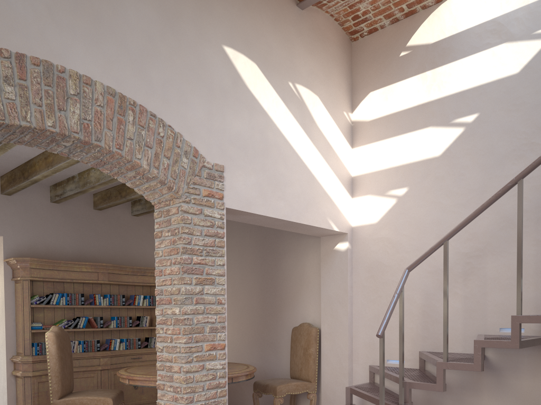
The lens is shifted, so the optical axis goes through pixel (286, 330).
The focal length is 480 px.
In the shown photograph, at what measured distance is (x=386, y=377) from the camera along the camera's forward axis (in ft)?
15.1

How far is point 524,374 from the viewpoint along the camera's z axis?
4.25m

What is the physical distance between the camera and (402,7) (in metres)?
4.81

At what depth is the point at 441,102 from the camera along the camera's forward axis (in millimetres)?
4677

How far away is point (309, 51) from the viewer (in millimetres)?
4798

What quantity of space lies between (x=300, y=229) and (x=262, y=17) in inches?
77.0

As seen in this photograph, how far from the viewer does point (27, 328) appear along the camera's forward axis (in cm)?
533

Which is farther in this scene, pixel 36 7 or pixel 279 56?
pixel 279 56

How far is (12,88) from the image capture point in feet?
9.14

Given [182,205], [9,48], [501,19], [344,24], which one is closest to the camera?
[9,48]

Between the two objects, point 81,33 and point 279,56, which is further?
point 279,56

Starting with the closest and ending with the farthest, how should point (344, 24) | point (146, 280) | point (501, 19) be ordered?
1. point (501, 19)
2. point (344, 24)
3. point (146, 280)

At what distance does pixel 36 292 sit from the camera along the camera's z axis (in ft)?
18.4

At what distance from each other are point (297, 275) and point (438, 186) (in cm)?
199

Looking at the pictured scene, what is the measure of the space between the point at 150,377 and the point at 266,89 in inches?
114

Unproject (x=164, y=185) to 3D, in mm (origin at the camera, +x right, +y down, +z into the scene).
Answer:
(-924, -1093, 3620)

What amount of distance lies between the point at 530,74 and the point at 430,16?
1.27 metres

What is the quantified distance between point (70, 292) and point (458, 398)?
15.3ft

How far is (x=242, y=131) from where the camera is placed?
4150 mm

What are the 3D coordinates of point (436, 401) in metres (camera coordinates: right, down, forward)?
(1.50, 0.71, 4.81)

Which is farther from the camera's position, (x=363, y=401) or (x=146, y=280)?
(x=146, y=280)

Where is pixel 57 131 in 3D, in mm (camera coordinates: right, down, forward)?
(-1428, -1245, 2987)

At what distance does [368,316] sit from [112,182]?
9.99 ft
